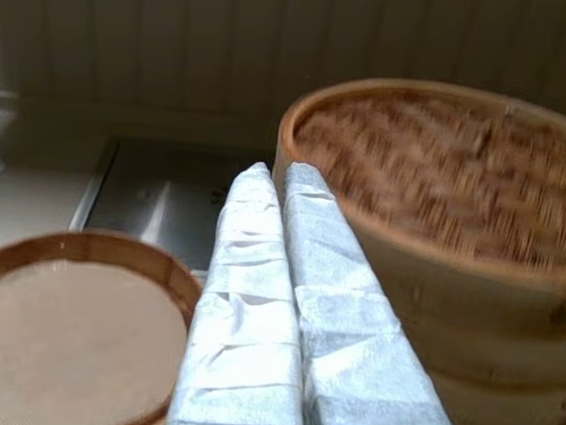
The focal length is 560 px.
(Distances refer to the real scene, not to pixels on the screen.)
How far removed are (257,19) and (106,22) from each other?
0.728 ft

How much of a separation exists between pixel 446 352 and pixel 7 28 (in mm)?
773

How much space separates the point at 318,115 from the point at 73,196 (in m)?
0.387

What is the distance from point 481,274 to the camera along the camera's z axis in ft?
0.961

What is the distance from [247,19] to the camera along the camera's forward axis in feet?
2.580

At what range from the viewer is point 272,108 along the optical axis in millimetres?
865

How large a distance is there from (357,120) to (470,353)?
0.669ft

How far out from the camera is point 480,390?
13.19 inches

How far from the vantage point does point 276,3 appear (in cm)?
77.4

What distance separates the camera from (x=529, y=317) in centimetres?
30.6

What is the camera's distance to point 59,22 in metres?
0.783

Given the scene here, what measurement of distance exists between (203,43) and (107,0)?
0.151m

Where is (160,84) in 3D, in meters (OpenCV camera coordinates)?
(-0.192, -0.199, 0.843)

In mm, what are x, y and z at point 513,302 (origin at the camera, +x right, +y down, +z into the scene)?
(118, 46, 300)

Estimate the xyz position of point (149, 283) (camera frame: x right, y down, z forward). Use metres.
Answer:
(-0.140, 0.073, 0.567)

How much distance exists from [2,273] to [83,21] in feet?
1.382

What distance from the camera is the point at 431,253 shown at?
300mm

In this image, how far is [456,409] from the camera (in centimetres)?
34.3
